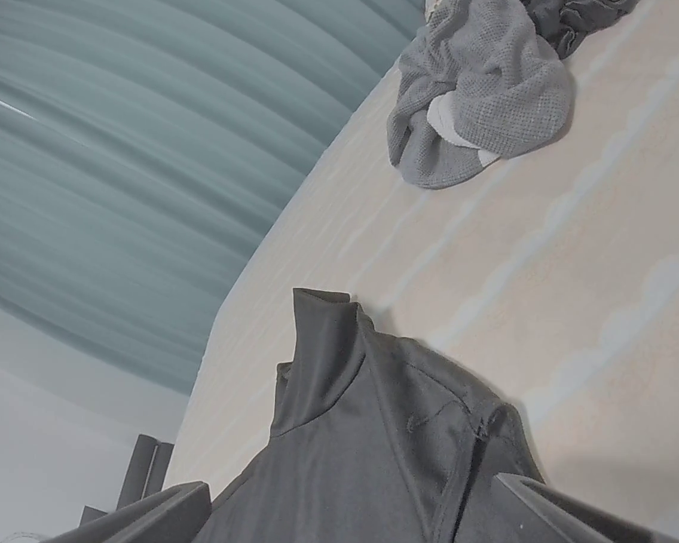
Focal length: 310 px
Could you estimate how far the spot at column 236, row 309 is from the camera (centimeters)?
around 104.4 centimeters
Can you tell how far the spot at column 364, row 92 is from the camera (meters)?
around 1.329 meters
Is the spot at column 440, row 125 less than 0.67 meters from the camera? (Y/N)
Y
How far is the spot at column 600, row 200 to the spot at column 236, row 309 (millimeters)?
around 1047 millimeters
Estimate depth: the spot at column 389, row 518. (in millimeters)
around 138 millimeters
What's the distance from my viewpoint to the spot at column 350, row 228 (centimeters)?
around 44.5 centimeters
